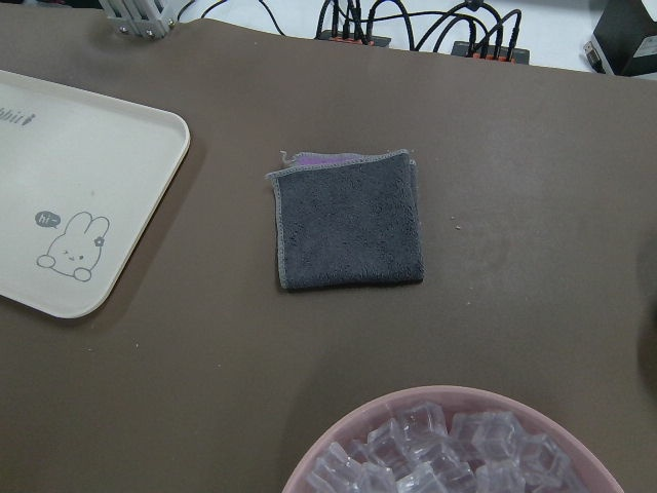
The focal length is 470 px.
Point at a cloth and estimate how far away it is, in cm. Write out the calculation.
Position in the image: (347, 223)
Endpoints: (277, 223), (417, 213)
Apparent span = sqrt((417 - 277)^2 + (223 - 213)^2) = 140 px
Physical span ≈ 12.4 cm
Depth = focal length * physical span / apparent span = 470 * 12.4 / 140 = 41.6 cm
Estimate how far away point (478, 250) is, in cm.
40.4
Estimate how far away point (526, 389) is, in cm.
35.8
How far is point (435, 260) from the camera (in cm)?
40.4
